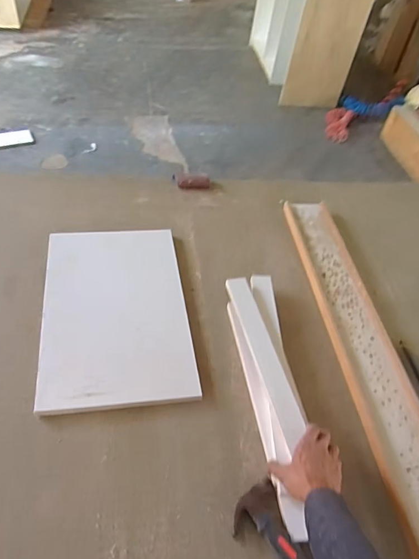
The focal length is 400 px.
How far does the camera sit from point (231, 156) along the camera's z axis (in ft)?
8.90

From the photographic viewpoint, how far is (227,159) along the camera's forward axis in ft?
8.88

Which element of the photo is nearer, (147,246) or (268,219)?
(147,246)

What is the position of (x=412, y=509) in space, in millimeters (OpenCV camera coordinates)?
(331, 375, 638)

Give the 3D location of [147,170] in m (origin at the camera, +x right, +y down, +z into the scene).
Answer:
(-0.391, -0.672, 2.531)

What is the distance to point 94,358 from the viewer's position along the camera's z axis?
755 mm

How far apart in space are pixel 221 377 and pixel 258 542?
0.30 m

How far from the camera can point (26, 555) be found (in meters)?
0.53

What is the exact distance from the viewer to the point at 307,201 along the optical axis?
1.21m

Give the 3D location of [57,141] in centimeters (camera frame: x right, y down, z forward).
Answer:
(-96.9, -86.7, 255.1)

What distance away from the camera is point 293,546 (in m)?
0.58

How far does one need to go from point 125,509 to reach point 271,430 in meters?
0.28

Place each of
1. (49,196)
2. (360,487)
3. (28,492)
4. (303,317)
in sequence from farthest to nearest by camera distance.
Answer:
(49,196) > (303,317) > (360,487) > (28,492)

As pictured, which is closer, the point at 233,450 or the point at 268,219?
the point at 233,450

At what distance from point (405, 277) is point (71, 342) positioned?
840 mm

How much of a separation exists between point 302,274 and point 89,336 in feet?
1.74

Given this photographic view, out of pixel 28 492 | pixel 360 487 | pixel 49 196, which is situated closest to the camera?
pixel 28 492

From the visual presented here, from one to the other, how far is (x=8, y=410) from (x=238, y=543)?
451 mm

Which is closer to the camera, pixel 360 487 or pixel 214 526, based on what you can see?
pixel 214 526

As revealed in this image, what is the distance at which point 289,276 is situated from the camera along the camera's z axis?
1.00m

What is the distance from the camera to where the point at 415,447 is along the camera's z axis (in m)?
0.71

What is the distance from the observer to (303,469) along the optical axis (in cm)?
57.5

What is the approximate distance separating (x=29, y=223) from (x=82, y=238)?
0.16m
